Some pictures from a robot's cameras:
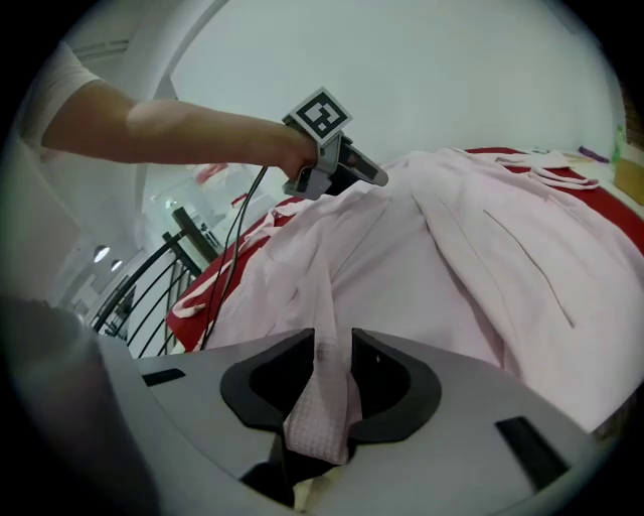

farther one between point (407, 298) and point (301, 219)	Point (301, 219)
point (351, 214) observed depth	257 mm
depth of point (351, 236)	209 mm
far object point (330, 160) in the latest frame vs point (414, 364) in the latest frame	Point (330, 160) in the latest frame
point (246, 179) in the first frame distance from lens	711 mm
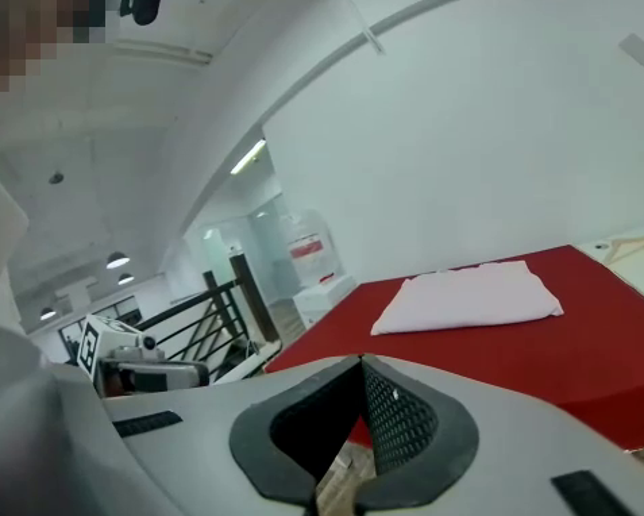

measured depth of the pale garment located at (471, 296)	564 mm
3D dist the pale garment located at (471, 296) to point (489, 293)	60 mm
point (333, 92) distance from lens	1015 mm
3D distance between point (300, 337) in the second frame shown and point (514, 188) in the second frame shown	1162 mm
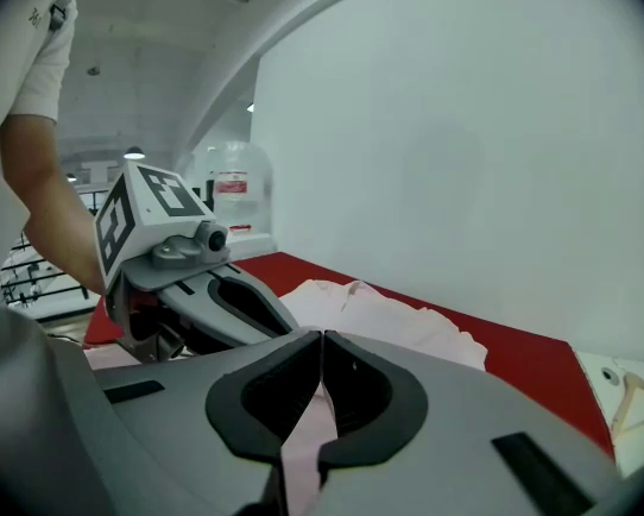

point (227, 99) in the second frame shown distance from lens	1569 mm
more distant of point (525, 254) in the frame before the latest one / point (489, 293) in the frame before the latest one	Point (525, 254) in the frame before the latest one
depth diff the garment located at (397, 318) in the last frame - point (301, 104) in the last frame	-279 mm
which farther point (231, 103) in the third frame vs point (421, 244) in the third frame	Point (231, 103) in the third frame
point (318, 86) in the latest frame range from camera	582 mm
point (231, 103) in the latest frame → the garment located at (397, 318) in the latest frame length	2514 mm
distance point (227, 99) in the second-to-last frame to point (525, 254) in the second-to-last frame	2502 mm
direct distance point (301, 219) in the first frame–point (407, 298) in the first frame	260 mm
